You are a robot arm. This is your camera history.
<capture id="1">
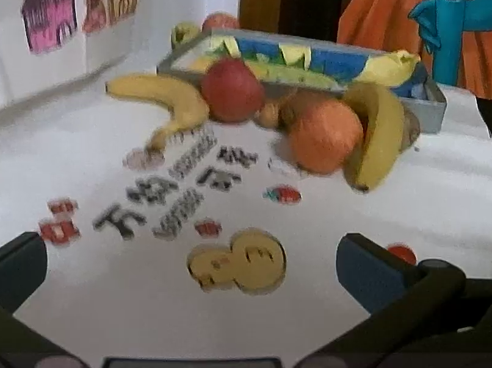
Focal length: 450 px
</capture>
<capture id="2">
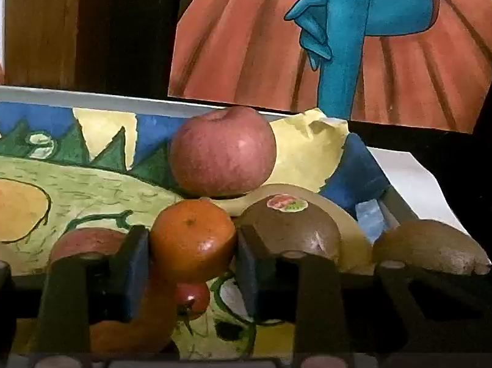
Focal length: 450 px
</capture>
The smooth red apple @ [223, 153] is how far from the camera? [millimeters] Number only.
285

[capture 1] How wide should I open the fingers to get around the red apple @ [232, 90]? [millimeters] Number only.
59

